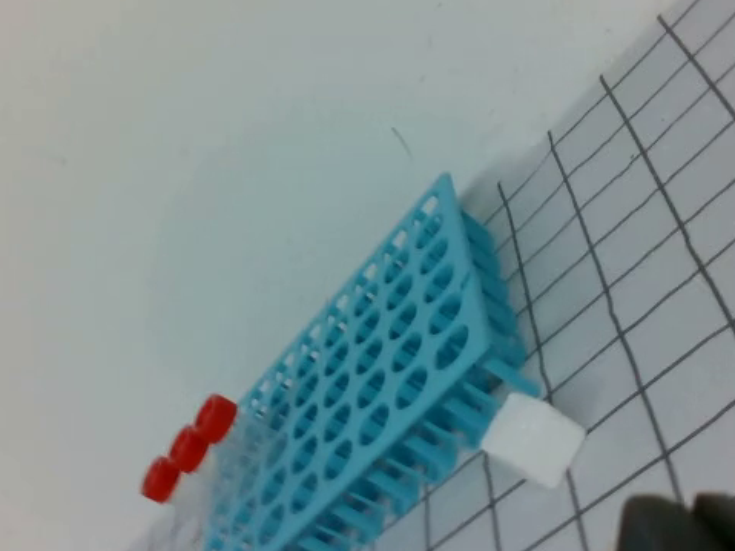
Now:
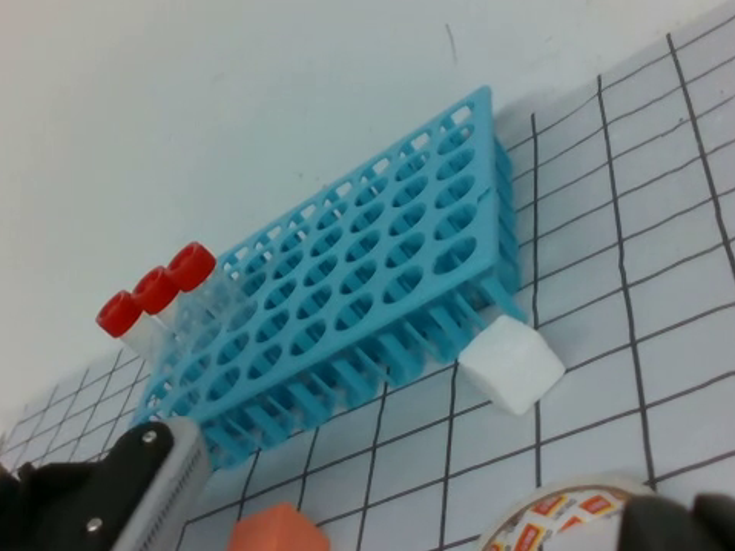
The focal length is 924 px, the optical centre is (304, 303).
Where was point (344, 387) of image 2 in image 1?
[387, 497]
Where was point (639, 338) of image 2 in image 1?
[645, 383]
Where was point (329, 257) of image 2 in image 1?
[343, 372]
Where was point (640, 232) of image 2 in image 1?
[622, 276]
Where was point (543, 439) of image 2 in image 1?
[582, 507]
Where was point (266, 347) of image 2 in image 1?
[303, 477]
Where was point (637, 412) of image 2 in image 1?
[661, 459]
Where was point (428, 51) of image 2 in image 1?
[383, 153]
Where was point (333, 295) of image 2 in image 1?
[352, 411]
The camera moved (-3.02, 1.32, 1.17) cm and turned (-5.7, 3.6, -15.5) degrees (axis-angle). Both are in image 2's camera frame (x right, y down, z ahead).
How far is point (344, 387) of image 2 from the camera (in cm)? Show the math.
Same point in image 1: (387, 497)
Lens distortion: small
With the camera's turn undone = (387, 497) rotated by (5.7, -3.6, 15.5) degrees = (287, 410)
Parallax in x = 287 - 344 = -57 px
Pixels from centre = 287 - 304 = -17 px
Depth = (focal length * move right - pixels from centre * move ahead) / parallax = (924 * (-3.02) - (-17) * 1.17) / (-57) = (-2790.48 - (-19.89)) / (-57) = -2770.59 / (-57) = 48.6 cm
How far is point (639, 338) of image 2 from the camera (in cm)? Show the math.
Same point in image 1: (645, 383)
Lens distortion: small
With the camera's turn undone = (645, 383) rotated by (5.7, -3.6, 15.5) degrees = (558, 369)
Parallax in x = 558 - 639 = -81 px
Pixels from centre = 558 - 304 = 254 px
Depth = (focal length * move right - pixels from centre * move ahead) / parallax = (924 * (-3.02) - 254 * 1.17) / (-81) = (-2790.48 - 297.18) / (-81) = -3087.66 / (-81) = 38.1 cm
